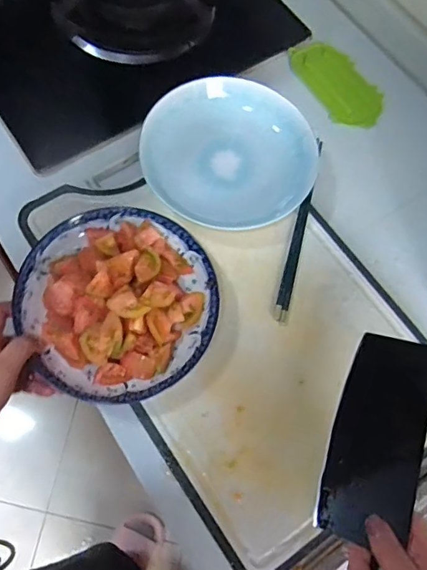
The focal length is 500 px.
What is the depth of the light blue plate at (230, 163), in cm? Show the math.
Endpoints: (139, 153), (319, 153)
Real span ≈ 20.8 cm
Span in the image = 319 − 139 = 180 px
Distance from the camera = focal length × real span / span in the image = 500 × 20.8 / 180 = 57.8 cm
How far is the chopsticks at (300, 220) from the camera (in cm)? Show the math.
Endpoints: (318, 138), (277, 321)
Real span ≈ 21.3 cm
Span in the image = √((318 − 277)² + (321 − 138)²) = 188 px
Distance from the camera = focal length × real span / span in the image = 500 × 21.3 / 188 = 56.6 cm
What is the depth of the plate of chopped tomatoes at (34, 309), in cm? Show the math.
Endpoints: (11, 304), (220, 304)
Real span ≈ 20.6 cm
Span in the image = 220 − 11 = 209 px
Distance from the camera = focal length × real span / span in the image = 500 × 20.6 / 209 = 49.3 cm
